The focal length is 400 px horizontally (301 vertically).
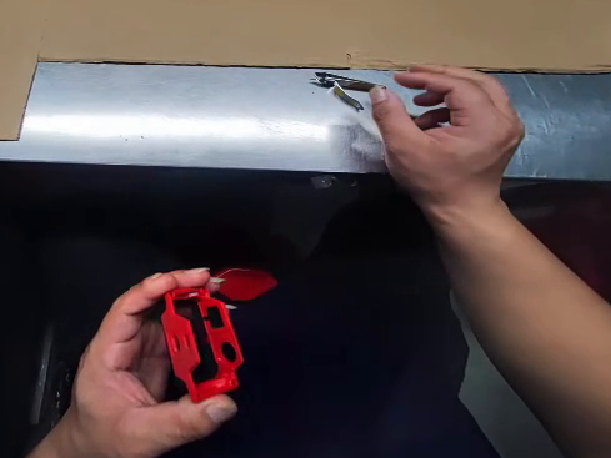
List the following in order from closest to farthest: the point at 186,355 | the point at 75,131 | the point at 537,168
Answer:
the point at 186,355
the point at 75,131
the point at 537,168

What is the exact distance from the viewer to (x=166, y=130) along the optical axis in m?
0.298

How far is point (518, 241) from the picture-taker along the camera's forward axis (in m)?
0.315

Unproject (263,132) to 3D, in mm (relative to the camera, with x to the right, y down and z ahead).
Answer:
(-29, -103, 320)

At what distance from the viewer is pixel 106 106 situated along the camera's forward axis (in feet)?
0.932

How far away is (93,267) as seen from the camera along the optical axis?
0.501 metres

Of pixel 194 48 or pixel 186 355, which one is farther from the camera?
pixel 194 48

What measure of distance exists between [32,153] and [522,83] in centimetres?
42.7

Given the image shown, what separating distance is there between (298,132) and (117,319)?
0.226m

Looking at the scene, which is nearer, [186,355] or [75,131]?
[186,355]

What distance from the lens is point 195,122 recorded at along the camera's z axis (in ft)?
0.996

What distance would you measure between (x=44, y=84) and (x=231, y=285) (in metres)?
0.433

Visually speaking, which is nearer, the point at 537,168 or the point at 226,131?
the point at 226,131

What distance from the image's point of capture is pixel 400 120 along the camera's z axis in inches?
11.25

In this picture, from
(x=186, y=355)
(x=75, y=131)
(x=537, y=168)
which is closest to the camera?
(x=186, y=355)

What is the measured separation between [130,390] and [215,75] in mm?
296

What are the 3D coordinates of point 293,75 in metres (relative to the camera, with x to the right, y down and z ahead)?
(-0.003, -0.172, 0.325)

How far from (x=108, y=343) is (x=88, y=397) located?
0.113 ft

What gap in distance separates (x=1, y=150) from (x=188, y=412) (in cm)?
27.1

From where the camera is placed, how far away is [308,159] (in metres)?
0.334

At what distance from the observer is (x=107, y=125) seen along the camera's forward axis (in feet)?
0.935

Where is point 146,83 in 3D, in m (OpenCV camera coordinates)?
(-0.128, -0.161, 0.294)

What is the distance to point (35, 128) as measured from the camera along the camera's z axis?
27.0cm
